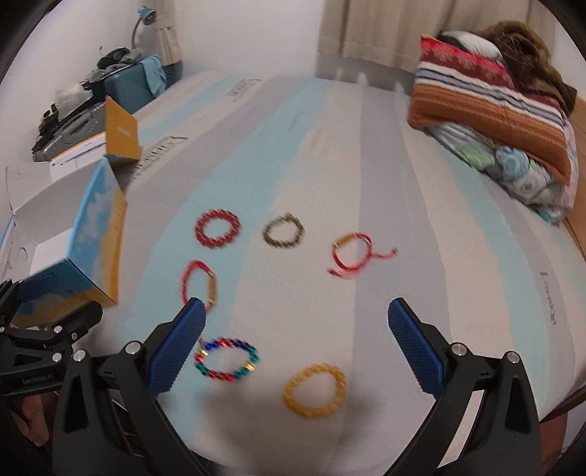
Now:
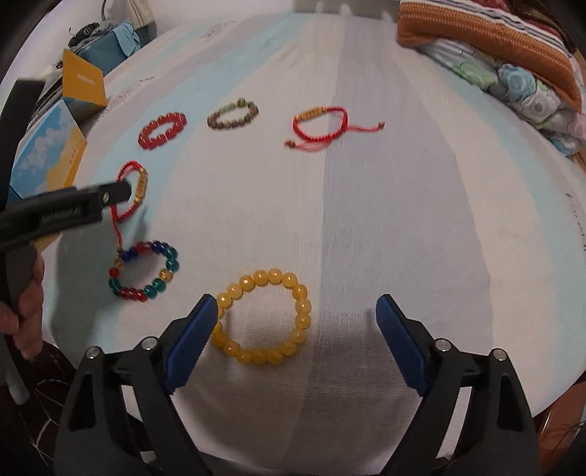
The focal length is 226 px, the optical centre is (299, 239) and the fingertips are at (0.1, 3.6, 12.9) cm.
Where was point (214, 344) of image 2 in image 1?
[287, 406]
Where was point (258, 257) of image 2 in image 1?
[313, 355]
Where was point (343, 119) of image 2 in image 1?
[368, 247]
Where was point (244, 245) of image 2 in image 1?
[304, 348]
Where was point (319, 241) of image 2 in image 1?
[352, 346]
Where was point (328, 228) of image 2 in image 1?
[357, 337]
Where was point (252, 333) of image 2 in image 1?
[310, 399]
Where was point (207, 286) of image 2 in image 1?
[281, 373]
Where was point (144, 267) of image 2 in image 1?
[229, 357]
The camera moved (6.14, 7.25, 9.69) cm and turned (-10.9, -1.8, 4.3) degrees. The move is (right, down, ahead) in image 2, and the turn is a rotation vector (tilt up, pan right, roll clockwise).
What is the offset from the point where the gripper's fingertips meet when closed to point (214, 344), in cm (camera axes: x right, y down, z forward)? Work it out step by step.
In image 1: (287, 406)
Lens distortion: too large to triangulate
Depth by eye ≈ 12.7 cm
Right of the camera ≈ -5.5 cm
Down from the camera ≈ 6.8 cm
From the fingertips = (right, down, depth) − fingertips = (-5.5, 6.8, 12.7) − (0.1, 3.6, 12.9) = (-5.6, 3.2, -0.2) cm
Between the fingers? no
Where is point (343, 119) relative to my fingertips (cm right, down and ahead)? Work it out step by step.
In image 1: (368, 247)
Lens distortion: too large to triangulate
Depth by eye ≈ 21.4 cm
Right of the camera ≈ 4.7 cm
Down from the camera ≈ -12.8 cm
From the fingertips = (right, down, depth) − fingertips = (4.7, -12.8, 21.4) − (0.1, 3.6, 12.9) = (4.6, -16.4, 8.5) cm
Between the fingers? no
